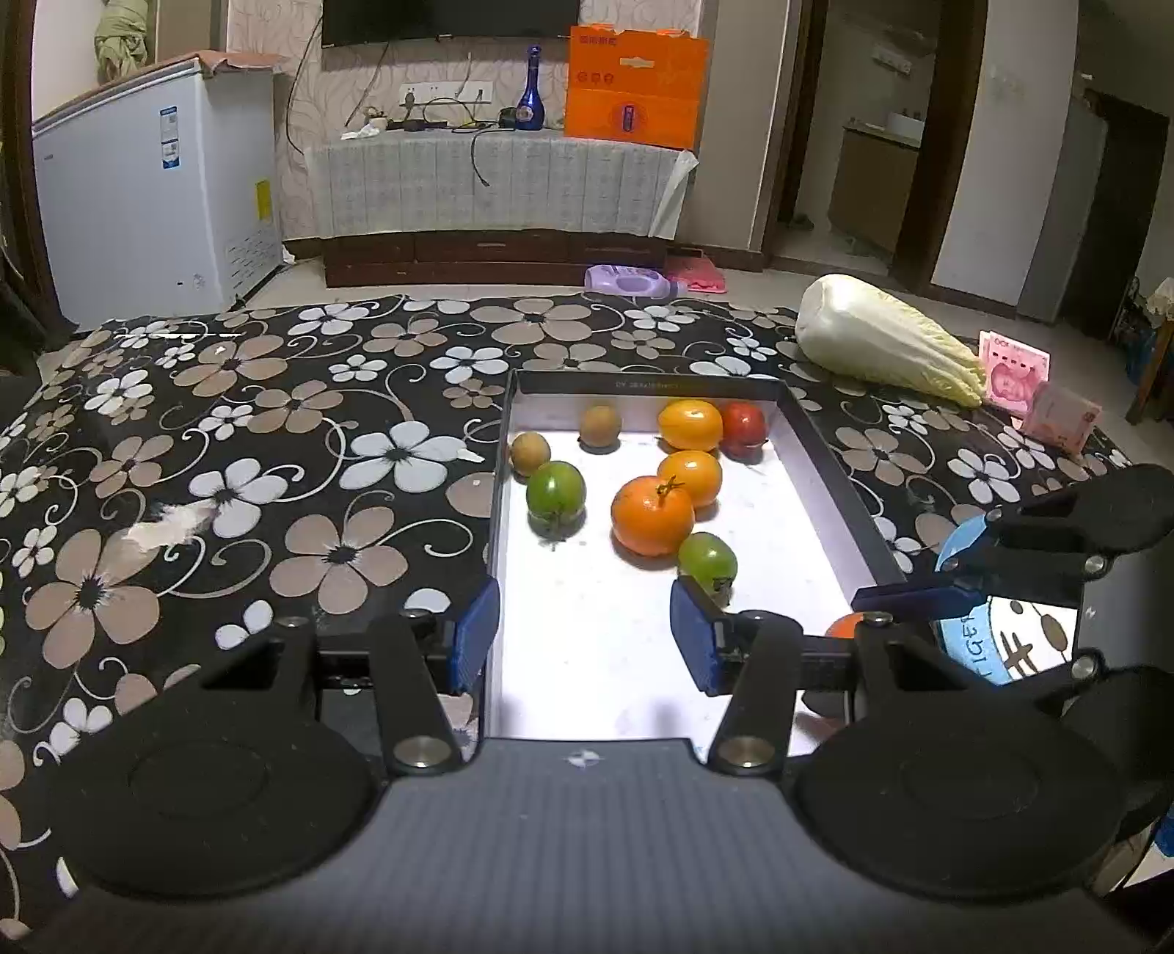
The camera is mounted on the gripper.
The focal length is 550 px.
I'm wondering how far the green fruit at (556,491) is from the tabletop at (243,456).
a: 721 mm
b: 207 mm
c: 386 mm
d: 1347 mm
b: 207 mm

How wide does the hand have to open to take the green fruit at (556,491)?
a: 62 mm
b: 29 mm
b: 29 mm

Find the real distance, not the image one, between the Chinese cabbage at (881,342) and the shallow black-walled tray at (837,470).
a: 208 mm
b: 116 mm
a: 208 mm

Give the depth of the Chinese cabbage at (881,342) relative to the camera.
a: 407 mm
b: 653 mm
a: 407 mm

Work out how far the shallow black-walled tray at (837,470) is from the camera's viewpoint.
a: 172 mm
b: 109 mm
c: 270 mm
c: 270 mm

